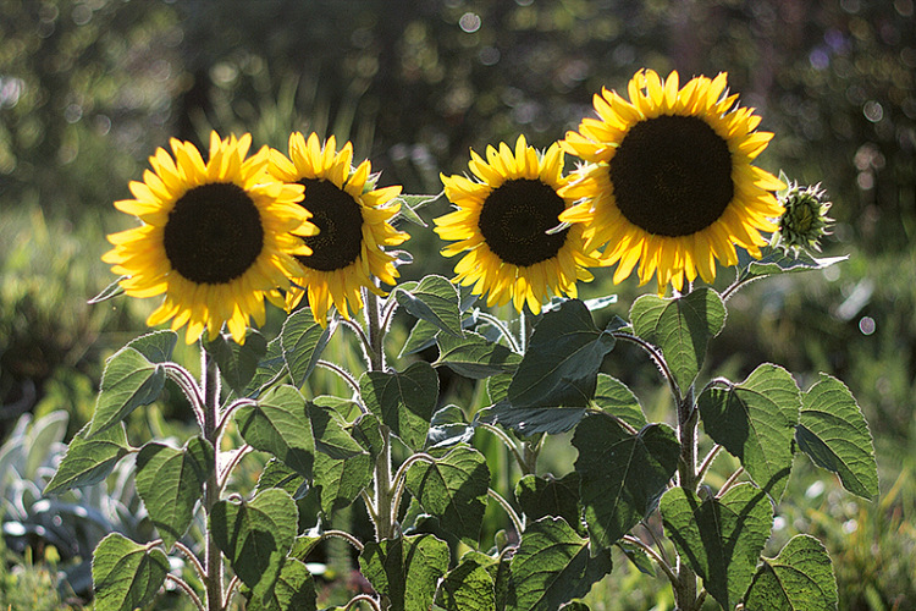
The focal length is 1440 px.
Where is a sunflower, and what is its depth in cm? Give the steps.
Position in the image: (671, 180)
Edge pixels: (605, 89), (729, 263)
Size in pixels = sqrt((729 - 605)^2 + (263 - 89)^2) = 214 px
Actual size ≈ 16.0 cm
Depth = focal length * actual size / size in pixels = 1440 * 16.0 / 214 = 107.7 cm
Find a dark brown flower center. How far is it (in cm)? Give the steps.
Position in the image: (672, 175)
Edge pixels: (611, 168), (733, 185)
Size in pixels = sqrt((733 - 611)^2 + (185 - 168)^2) = 123 px
Actual size ≈ 9.2 cm
Depth = focal length * actual size / size in pixels = 1440 * 9.2 / 123 = 107.7 cm
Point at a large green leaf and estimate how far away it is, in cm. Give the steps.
Position in the image: (756, 423)
Edge pixels: (745, 379), (777, 501)
Size in pixels = sqrt((777 - 745)^2 + (501 - 379)^2) = 126 px
Actual size ≈ 9.3 cm
Depth = focal length * actual size / size in pixels = 1440 * 9.3 / 126 = 106.3 cm
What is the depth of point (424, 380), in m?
1.11
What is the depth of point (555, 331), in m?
1.09
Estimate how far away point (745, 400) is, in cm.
107.3
